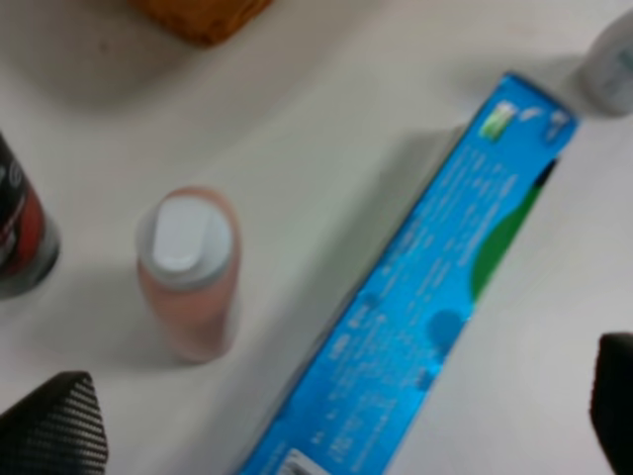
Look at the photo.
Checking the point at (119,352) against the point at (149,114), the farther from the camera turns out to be the point at (149,114).
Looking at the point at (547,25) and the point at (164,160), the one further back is the point at (547,25).
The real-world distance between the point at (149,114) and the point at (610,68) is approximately 0.239 meters.
